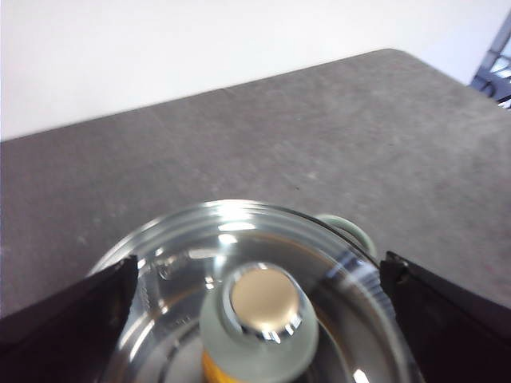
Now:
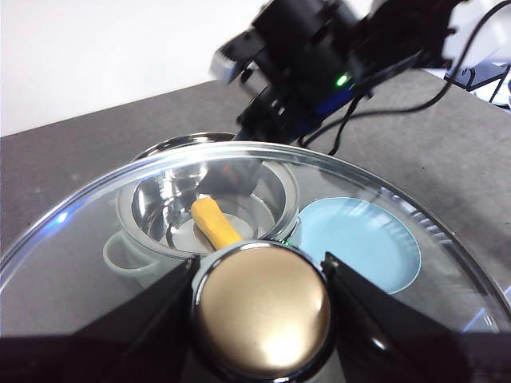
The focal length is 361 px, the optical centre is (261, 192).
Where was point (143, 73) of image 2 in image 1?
[120, 78]
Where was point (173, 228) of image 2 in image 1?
out of view
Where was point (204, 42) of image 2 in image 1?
[208, 38]
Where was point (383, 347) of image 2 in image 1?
on the gripper
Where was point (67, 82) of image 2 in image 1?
[2, 88]
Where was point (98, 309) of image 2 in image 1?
out of view
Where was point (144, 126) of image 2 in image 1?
[119, 157]
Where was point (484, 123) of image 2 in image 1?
out of view
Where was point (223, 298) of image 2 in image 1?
moved
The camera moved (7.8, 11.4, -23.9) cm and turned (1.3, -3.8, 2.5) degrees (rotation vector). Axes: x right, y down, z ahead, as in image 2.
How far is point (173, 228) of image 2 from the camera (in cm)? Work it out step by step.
Same point in image 1: out of view, so can't triangulate
Depth by eye ≈ 45.8 cm
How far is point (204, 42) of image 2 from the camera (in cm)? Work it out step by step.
Same point in image 1: (208, 38)
Lens distortion: small
With the camera's turn undone = (208, 38) rotated by (-1.3, 3.8, -2.5) degrees = (226, 51)
Parallax in x = 226 - 204 = 22 px
Pixels from centre = 226 - 261 = -35 px
Depth = (focal length · move right - pixels from centre · move ahead) / parallax = (361 · 7.8 - (-35) · (-23.9)) / 22 = (2815.8 - 836.5) / 22 = 1979.3 / 22 = 90.0 cm
